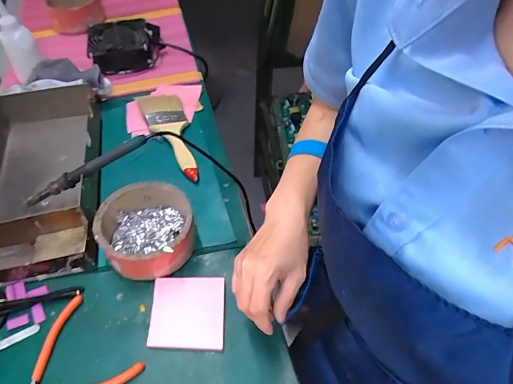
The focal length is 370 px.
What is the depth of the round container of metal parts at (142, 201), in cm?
48.5
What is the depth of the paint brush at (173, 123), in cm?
62.0
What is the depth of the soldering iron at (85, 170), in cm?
50.3
